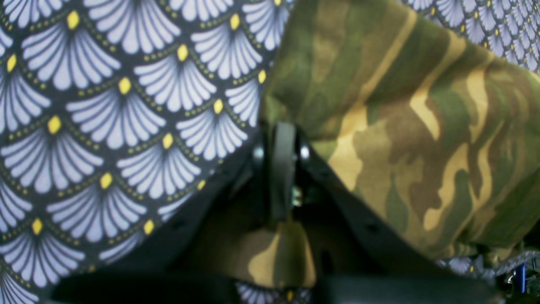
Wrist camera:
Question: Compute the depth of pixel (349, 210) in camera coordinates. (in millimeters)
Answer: 68 millimeters

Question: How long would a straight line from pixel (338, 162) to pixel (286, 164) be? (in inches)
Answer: 1.4 inches

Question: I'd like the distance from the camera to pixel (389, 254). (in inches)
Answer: 2.2 inches

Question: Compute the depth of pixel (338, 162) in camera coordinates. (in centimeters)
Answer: 12.2 centimeters

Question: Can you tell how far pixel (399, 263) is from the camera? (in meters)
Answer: 0.053 meters

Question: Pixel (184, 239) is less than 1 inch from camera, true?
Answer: No

